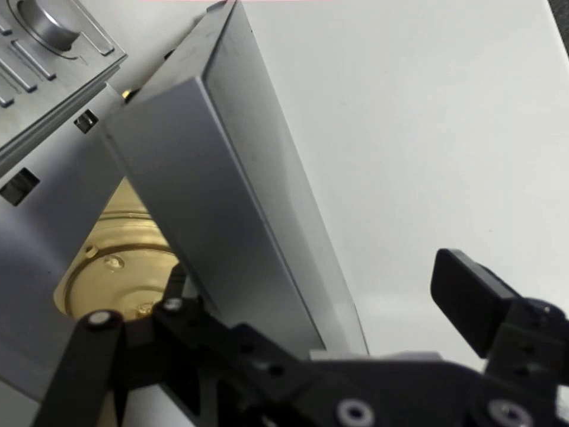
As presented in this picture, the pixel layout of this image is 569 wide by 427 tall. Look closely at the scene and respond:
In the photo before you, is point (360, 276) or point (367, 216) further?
point (360, 276)

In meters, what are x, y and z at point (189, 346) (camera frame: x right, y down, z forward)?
(-0.023, 0.032, 0.095)

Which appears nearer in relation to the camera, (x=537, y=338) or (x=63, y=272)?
(x=537, y=338)

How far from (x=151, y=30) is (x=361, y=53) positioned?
6.47 inches

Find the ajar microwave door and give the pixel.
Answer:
[220,214]

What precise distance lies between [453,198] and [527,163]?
67 millimetres

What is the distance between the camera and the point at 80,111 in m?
0.253

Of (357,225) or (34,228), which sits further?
(357,225)

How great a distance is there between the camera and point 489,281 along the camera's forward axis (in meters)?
0.139

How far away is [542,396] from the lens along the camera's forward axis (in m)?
0.082

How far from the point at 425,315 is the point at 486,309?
1.245ft

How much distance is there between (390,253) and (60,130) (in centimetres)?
33.3

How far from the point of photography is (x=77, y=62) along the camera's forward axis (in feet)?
0.747

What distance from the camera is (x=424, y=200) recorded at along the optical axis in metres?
0.404

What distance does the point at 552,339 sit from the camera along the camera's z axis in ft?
0.335

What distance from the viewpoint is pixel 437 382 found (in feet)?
0.281

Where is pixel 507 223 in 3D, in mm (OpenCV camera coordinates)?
(218, 10, 427)

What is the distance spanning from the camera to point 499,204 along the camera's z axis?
0.413m

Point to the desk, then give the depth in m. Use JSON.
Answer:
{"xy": [431, 166], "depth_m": 0.386}
